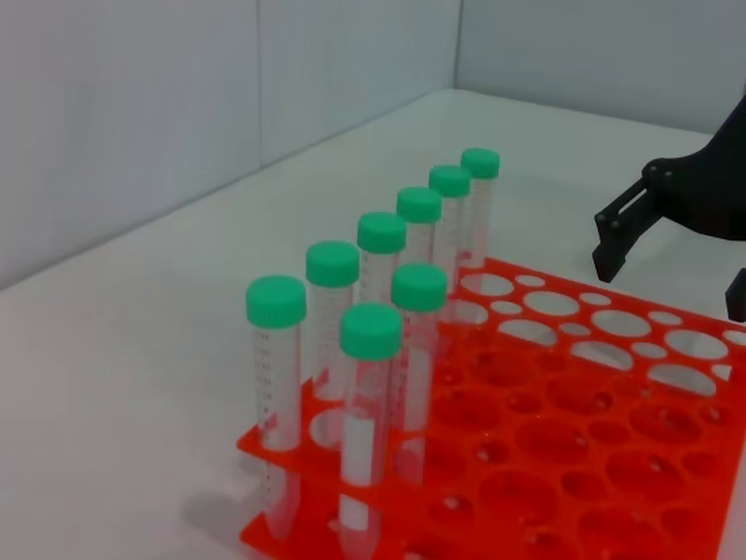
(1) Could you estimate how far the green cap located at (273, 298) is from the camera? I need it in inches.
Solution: 11 inches
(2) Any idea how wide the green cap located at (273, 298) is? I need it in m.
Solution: 0.02 metres
